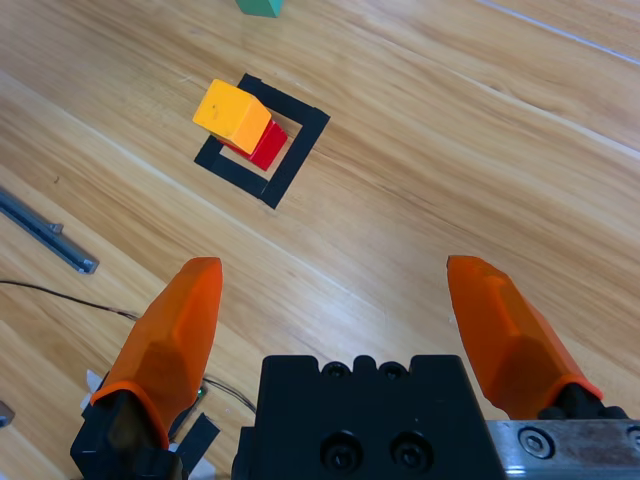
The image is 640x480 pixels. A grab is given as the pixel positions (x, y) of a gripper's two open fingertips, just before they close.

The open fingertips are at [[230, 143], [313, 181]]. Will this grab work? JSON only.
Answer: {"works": false, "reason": "finger_hits_object"}

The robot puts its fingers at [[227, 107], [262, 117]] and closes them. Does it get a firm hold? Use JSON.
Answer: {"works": false, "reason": "too_narrow"}

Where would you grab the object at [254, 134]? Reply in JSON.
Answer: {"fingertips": [[219, 162], [257, 85]]}

